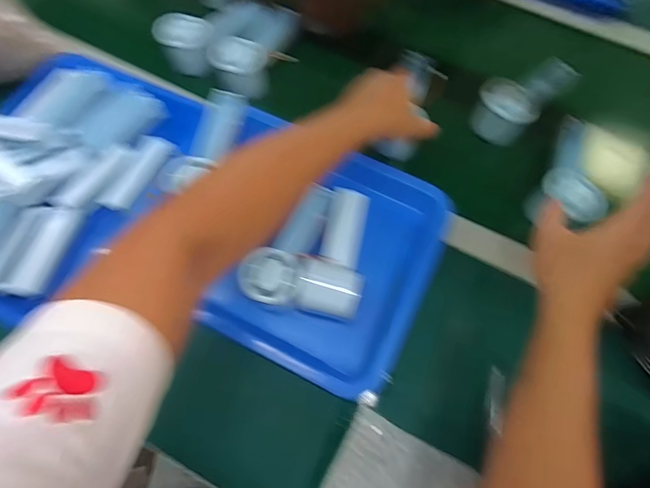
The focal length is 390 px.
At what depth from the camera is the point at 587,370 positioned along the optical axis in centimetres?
30.1

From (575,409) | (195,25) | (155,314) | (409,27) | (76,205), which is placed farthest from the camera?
(409,27)

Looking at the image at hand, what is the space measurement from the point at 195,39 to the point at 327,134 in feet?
0.949

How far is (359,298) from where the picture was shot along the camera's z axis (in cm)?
39.3

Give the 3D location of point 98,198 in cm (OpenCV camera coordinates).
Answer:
(-27.4, -5.5, 46.7)

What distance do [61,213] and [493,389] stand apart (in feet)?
1.708

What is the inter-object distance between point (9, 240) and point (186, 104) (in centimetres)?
27.0

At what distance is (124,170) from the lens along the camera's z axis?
47.6cm

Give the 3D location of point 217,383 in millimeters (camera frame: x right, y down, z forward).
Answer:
(-130, 169, 467)

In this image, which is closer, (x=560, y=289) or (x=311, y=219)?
(x=560, y=289)

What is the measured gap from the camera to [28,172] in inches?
18.34

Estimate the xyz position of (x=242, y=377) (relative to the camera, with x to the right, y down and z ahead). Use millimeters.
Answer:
(-100, 163, 471)

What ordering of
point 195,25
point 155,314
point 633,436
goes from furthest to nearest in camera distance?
point 195,25, point 633,436, point 155,314

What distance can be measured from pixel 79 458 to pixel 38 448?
0.018 meters

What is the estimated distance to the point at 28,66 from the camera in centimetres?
50.0

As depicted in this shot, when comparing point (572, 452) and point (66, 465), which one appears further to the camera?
point (572, 452)

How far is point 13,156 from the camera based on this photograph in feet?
1.525

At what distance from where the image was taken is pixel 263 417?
1.473ft

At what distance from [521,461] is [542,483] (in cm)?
1.9

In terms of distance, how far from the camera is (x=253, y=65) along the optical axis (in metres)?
0.509

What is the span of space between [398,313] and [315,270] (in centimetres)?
10.2

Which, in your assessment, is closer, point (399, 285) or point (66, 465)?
point (66, 465)

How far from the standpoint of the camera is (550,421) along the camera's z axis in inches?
11.76
